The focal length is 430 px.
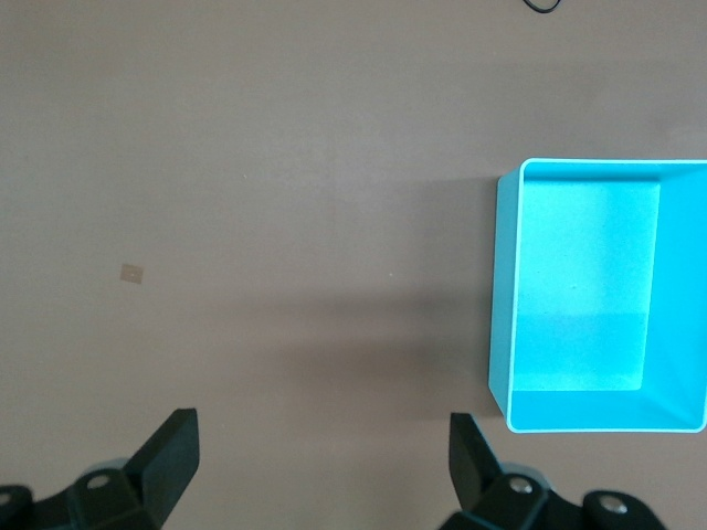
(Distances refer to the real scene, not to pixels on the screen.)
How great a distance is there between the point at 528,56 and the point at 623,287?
0.34 metres

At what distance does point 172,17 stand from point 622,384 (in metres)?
0.78

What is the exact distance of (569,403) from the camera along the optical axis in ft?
1.85

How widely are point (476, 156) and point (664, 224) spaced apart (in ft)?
0.88

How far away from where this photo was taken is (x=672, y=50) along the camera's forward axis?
0.55 meters

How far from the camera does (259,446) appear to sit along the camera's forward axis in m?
0.61

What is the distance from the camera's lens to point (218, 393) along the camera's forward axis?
0.60m

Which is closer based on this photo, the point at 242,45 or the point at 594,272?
the point at 242,45

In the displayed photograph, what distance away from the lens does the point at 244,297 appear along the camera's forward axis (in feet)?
1.92

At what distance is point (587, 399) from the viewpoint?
57.5 centimetres

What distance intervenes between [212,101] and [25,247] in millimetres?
323

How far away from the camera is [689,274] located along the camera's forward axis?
1.718ft

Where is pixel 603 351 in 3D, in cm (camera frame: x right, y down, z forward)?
(34.7, 11.9, 59.4)

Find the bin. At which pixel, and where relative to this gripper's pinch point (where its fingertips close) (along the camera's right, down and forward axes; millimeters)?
(502,298), offset (196, -19, 378)

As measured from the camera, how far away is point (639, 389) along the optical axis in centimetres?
60.0

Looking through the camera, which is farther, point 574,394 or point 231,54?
point 574,394

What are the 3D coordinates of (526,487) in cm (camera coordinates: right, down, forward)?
(4.1, 5.3, 10.2)
